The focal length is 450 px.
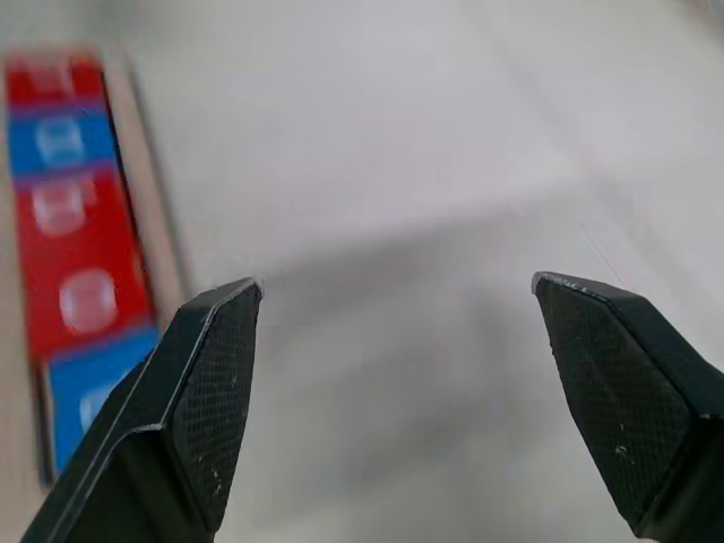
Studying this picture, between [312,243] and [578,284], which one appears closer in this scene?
[578,284]

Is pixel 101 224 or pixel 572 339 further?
pixel 101 224

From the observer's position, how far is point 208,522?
0.068 metres

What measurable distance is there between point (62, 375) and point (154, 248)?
5.0cm

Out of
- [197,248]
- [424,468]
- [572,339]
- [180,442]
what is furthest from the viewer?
[197,248]

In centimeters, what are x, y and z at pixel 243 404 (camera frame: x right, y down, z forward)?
(-2.2, 2.6, 8.6)

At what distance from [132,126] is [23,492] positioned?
134 mm

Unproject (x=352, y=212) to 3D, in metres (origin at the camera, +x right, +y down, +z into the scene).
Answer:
(-0.002, -0.023, 0.174)

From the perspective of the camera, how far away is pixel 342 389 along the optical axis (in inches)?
5.18

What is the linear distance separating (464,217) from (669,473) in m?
0.128

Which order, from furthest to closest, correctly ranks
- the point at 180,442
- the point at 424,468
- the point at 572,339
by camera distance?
the point at 424,468
the point at 572,339
the point at 180,442

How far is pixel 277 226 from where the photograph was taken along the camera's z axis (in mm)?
166

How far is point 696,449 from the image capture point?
0.187 feet

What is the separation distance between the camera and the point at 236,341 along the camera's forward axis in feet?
0.274

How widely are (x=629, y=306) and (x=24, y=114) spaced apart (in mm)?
197

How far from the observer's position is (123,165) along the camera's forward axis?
16.5cm

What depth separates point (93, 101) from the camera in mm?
170

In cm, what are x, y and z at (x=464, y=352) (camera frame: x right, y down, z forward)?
(3.4, 2.6, 14.1)

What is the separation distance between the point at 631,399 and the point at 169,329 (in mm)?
73

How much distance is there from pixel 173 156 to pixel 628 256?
187 mm

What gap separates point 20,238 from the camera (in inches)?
5.36

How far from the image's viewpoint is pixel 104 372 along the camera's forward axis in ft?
0.397

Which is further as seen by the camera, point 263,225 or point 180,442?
point 263,225
